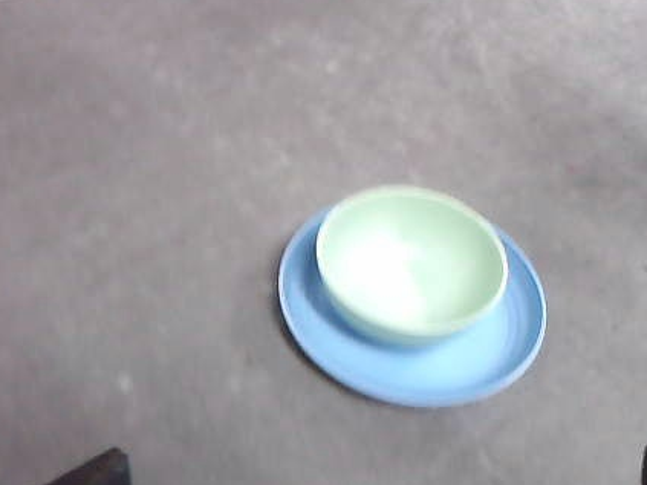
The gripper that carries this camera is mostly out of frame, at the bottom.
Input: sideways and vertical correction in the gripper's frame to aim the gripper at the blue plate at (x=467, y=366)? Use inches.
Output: Move 2.1 in to the right and 5.8 in down.
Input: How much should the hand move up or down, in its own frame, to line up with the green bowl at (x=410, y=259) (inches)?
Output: The up/down move of the end effector in its own frame that lines it up with the green bowl at (x=410, y=259) is 3.6 in down.
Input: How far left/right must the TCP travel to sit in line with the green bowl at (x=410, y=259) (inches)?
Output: 0.6 in to the right, more or less.
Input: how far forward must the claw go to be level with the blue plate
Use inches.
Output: Still 13.4 in.
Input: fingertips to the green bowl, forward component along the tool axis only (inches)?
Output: 16.4 in more.
